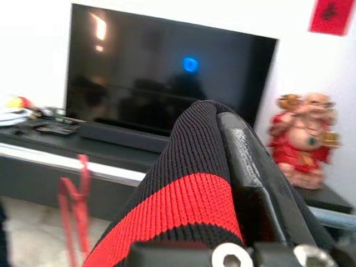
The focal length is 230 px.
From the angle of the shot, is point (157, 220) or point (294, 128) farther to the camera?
point (294, 128)

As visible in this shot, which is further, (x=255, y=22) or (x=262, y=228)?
(x=255, y=22)

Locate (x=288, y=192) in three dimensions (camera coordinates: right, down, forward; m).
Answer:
(0.045, 0.025, 0.091)

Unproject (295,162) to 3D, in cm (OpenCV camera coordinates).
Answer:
(55.1, 14.4, 104.5)

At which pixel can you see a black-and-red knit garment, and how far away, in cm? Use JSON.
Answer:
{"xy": [183, 195], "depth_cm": 7.8}

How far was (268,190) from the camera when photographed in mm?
86

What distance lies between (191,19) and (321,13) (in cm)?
63.0

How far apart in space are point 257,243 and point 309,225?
3.8 centimetres

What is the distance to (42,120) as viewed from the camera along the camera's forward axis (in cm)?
124.5

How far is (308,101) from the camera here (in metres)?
1.052

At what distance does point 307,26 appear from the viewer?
1.103m

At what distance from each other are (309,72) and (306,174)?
1.732 feet

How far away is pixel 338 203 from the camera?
934mm

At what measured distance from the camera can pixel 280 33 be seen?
3.674 ft

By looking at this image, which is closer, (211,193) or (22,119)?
(211,193)

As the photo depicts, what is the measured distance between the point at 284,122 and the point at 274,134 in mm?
72

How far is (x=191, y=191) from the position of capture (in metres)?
0.079

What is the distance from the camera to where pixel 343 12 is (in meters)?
1.072
